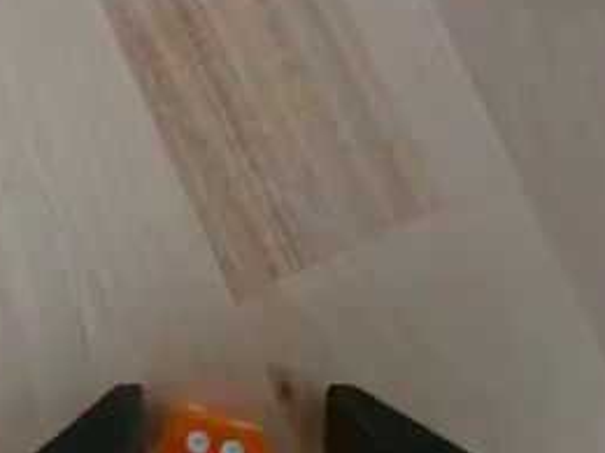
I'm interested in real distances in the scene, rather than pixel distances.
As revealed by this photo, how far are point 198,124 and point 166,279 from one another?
0.088 feet

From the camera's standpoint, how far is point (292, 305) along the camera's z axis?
0.410 feet

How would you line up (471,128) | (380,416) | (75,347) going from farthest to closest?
1. (471,128)
2. (75,347)
3. (380,416)

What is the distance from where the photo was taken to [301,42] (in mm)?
134

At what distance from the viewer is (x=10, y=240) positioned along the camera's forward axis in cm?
11.7

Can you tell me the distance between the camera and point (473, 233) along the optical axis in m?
0.134

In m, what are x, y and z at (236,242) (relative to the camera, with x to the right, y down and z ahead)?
(-0.011, 0.003, 0.125)

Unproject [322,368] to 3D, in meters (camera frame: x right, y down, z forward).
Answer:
(0.003, 0.023, 0.124)

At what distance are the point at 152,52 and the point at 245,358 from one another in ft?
0.177

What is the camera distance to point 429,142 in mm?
135

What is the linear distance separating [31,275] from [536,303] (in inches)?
3.29

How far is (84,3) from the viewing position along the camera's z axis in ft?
0.417

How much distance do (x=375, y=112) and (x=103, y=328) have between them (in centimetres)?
5.9

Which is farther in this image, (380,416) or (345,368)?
(345,368)

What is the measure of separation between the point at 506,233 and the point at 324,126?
35 millimetres

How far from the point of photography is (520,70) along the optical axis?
0.141 meters

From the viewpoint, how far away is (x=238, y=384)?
121 millimetres

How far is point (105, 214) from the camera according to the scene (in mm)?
121

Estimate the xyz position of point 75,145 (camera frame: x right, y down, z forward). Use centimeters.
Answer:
(-3.8, -1.4, 12.2)

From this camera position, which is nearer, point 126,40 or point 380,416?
point 380,416

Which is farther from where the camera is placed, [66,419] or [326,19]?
[326,19]

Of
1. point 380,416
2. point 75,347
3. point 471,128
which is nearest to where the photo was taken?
point 380,416
